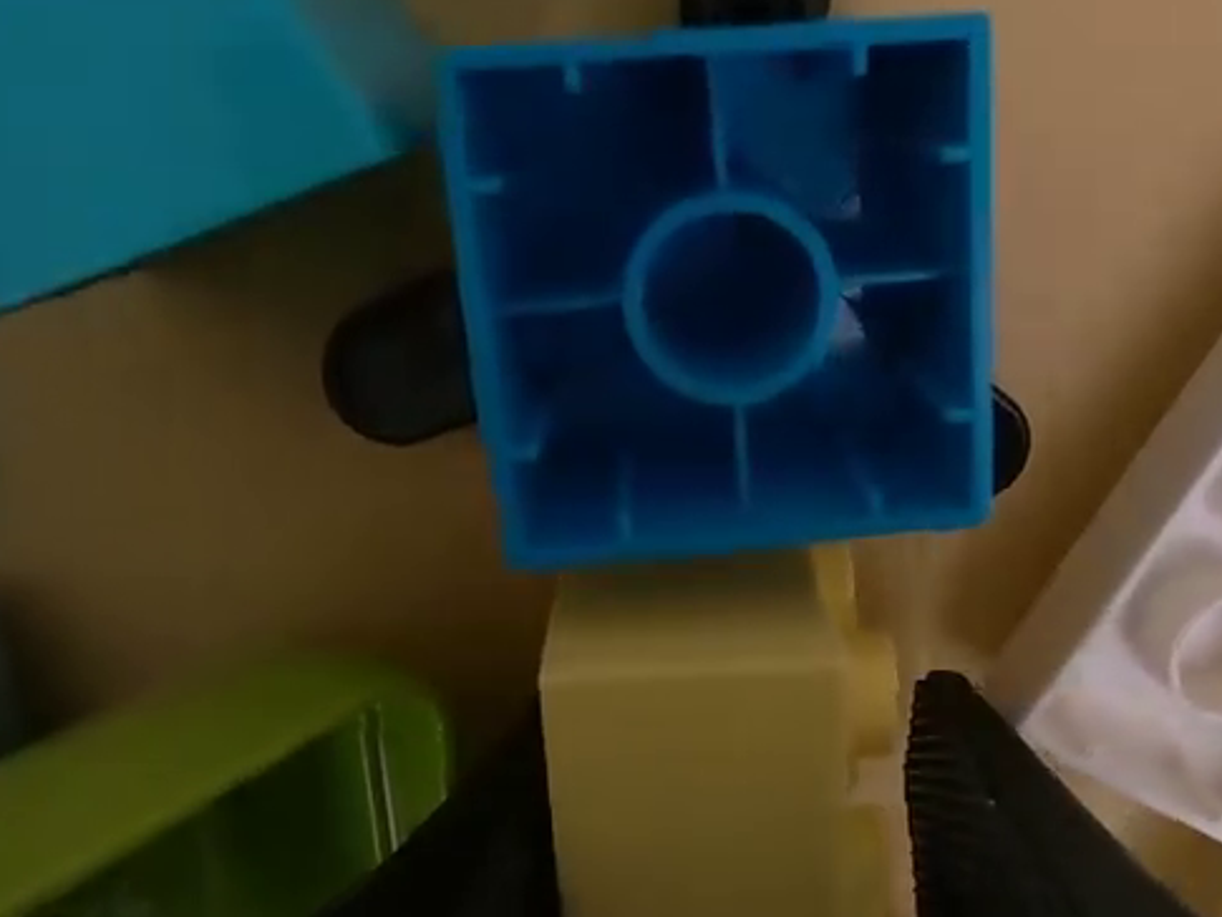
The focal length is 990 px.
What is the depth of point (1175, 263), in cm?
9.2
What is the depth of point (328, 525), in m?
0.091
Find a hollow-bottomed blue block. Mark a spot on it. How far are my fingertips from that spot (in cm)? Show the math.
Where the fingertips would meet: pixel (759, 734), depth ≈ 9.5 cm
Hollow-bottomed blue block: pixel (724, 227), depth ≈ 6.5 cm
Ahead = object depth - fingertip depth = 6.5 - 9.5 = -3.0 cm
Right of the fingertips ≈ -0.2 cm
Down from the fingertips ≈ -4.4 cm
Straight-line distance = √(ahead² + right² + down²) = √((-3.0)² + (-0.2)² + (-4.4)²) = 5.3 cm
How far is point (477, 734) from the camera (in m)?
0.098
